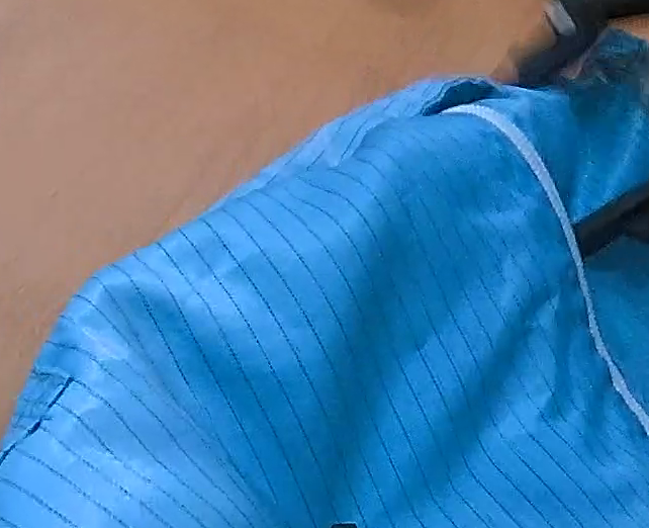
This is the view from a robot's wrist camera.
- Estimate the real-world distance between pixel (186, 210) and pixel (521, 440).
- Roughly 8.9 in.
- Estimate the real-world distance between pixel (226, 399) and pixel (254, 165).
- Roughly 10.3 in.
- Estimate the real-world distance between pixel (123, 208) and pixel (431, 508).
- Roughly 9.4 in.
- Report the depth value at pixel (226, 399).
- Roughly 4.8 in.
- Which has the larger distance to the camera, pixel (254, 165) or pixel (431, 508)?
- Pixel (254, 165).
